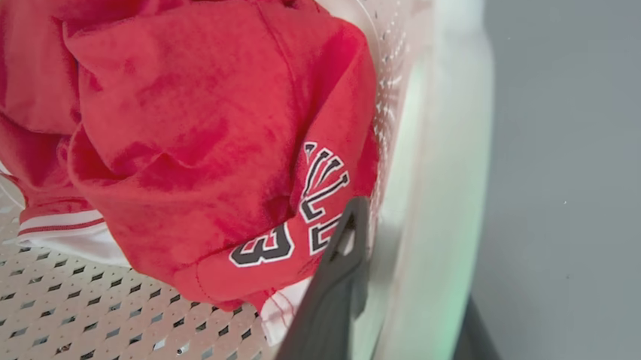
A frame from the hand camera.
The distance from the camera to the spot at pixel (593, 338) is twenty-one centimetres.
A straight line from the spot at pixel (614, 260) to the spot at pixel (593, 338) would be five centimetres long.
The spot at pixel (587, 22) has a depth from the camera of twenty-two centimetres.
In camera coordinates, the spot at pixel (609, 314) has a depth of twenty centimetres.
The segment joining the spot at pixel (609, 314) and the spot at pixel (540, 323) has a length of four centimetres.
Depth-wise, of the spot at pixel (29, 156) and the spot at pixel (540, 323), the nearer is the spot at pixel (540, 323).
From the viewpoint of this photo, the spot at pixel (614, 260) is twenty-one centimetres away.
